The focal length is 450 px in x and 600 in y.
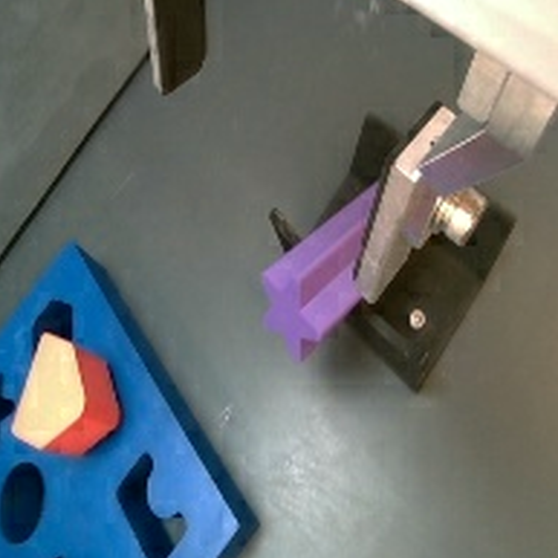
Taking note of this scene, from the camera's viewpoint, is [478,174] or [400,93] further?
[400,93]

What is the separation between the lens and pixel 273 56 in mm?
440

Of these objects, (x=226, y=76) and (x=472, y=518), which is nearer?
(x=472, y=518)

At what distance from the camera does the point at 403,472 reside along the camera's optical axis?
1.051ft

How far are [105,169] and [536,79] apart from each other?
44.8 cm

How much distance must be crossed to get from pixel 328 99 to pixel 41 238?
307mm

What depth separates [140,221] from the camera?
425 mm

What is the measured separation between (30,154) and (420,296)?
388 mm

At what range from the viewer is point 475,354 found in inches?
12.98

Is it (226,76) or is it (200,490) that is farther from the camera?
(226,76)

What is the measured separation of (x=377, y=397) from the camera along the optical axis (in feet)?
1.104

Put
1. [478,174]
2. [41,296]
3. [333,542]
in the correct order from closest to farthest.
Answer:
1. [478,174]
2. [333,542]
3. [41,296]

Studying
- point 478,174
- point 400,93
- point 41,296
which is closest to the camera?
point 478,174

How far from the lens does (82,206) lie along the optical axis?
0.447 m

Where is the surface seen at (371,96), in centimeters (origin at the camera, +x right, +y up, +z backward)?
(8.1, 12.1, -40.2)

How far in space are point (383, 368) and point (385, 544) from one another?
88mm

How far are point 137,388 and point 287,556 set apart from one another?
138 millimetres

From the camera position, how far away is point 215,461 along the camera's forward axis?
0.333 m

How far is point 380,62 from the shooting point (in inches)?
16.15

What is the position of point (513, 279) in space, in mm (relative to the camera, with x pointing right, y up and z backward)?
(166, 0, -337)

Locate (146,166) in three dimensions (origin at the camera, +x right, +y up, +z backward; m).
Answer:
(-0.133, 0.085, -0.441)

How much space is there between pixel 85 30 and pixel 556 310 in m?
0.456

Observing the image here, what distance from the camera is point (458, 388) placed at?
0.326 meters
